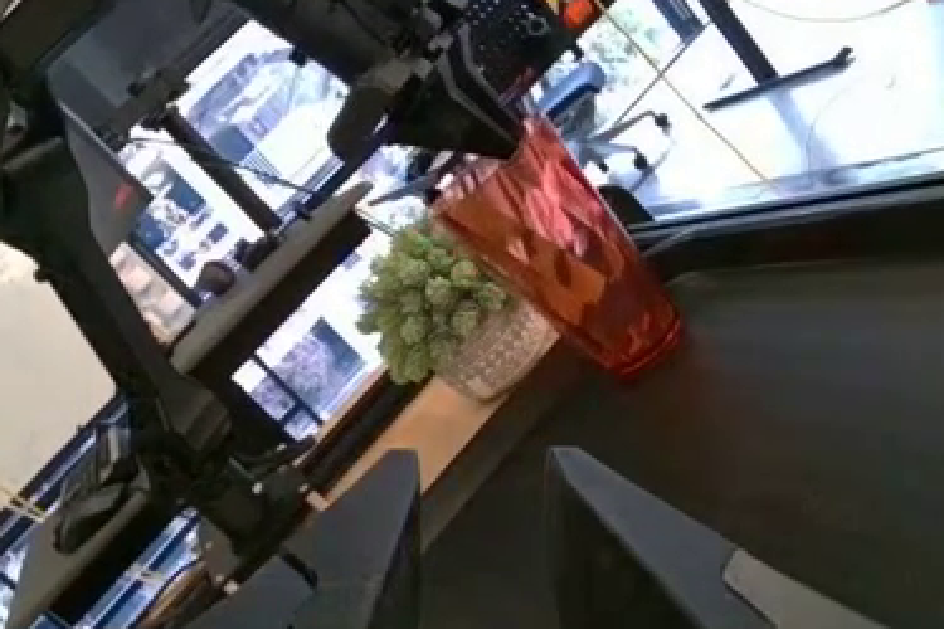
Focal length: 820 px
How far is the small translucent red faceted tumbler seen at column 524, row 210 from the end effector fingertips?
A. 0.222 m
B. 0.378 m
B
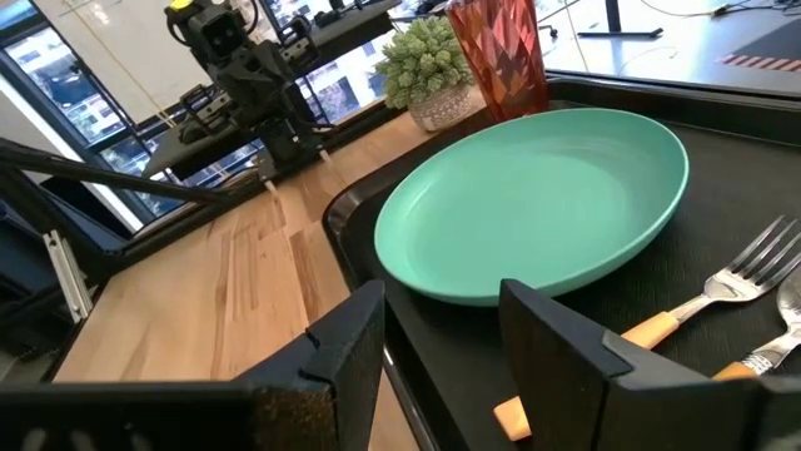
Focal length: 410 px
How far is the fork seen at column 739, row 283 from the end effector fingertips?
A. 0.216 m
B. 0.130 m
A
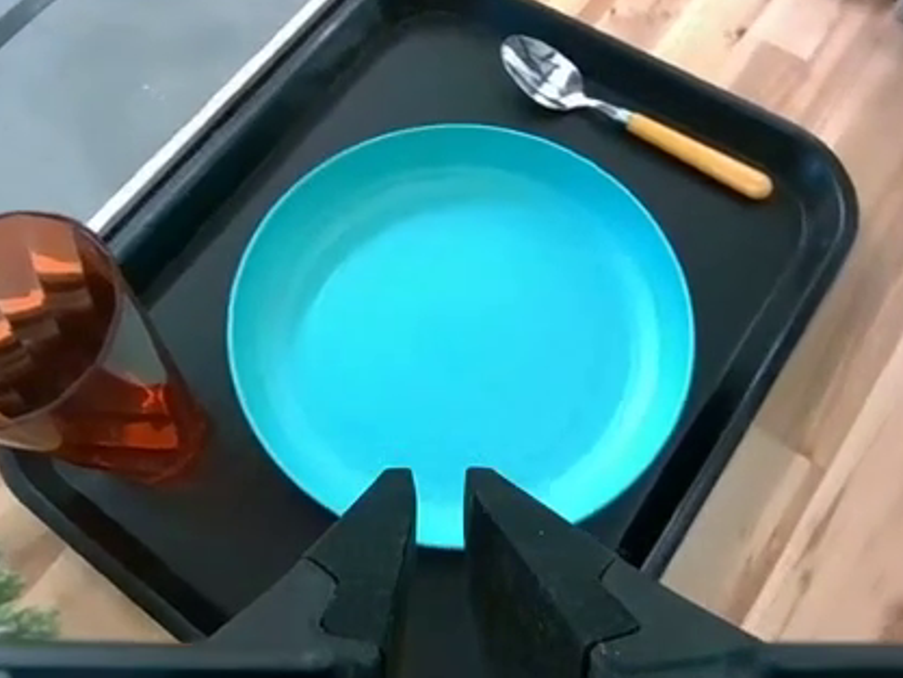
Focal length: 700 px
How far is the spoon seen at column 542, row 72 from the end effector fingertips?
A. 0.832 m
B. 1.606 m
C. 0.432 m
C
